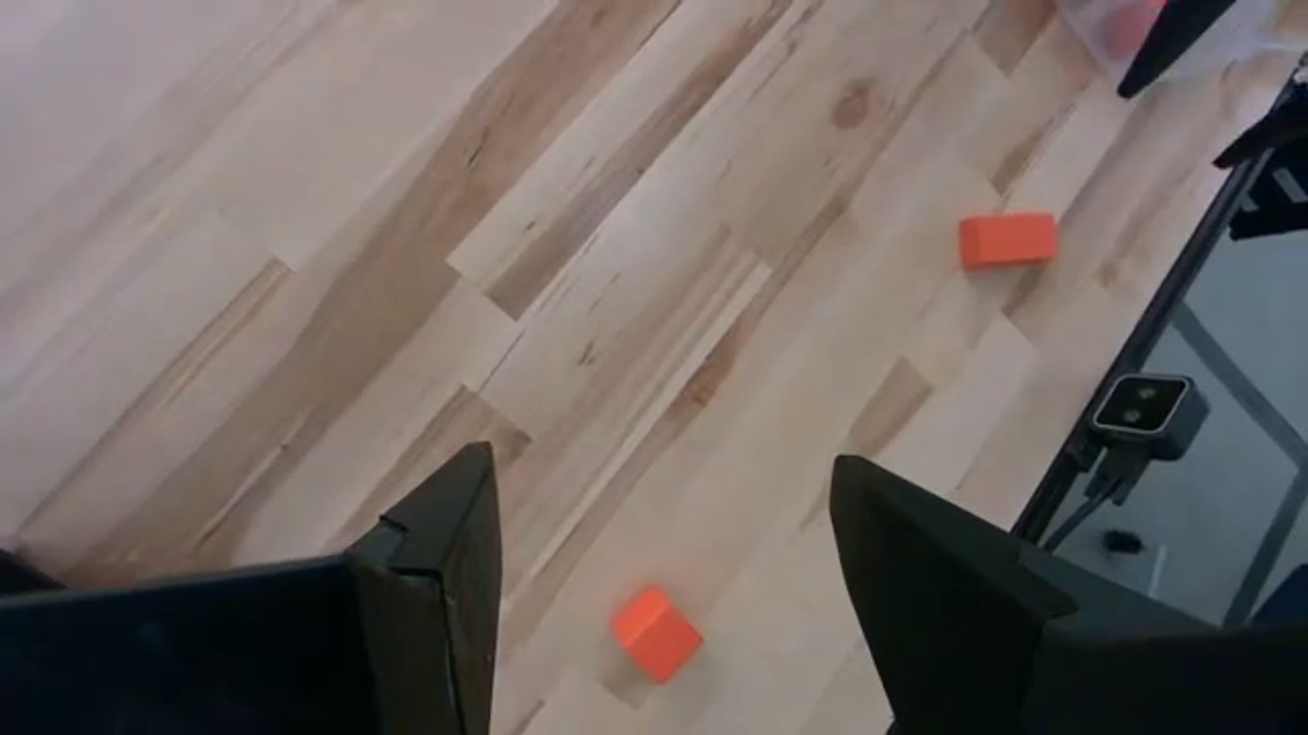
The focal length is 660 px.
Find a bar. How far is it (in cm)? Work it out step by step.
Pixel: (1006, 241)
Edge pixels: (957, 241), (1057, 241)
Span in the image = 1057 - 957 = 100 px
Actual span ~ 6.3 cm
Distance from the camera = focal length * actual span / span in the image = 660 * 6.3 / 100 = 41.6 cm
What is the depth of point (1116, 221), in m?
0.440
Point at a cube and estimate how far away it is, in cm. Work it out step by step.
Pixel: (655, 633)
Edge pixels: (628, 601), (681, 666)
Span in the image = sqrt((681 - 628)**2 + (666 - 601)**2) = 84 px
Actual span ~ 4.0 cm
Distance from the camera = focal length * actual span / span in the image = 660 * 4.0 / 84 = 31.4 cm
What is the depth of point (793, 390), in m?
0.367
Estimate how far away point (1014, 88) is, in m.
0.415
